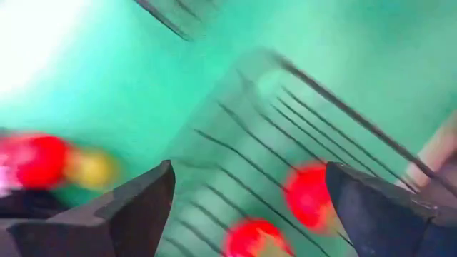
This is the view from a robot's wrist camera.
left or right of the jaws: the yellow-green fruit
Tell me briefly.
Answer:
My answer: left.
From this vantage point, how far off is the yellow-green fruit? Tell me briefly.
Answer:
About 0.273 metres.
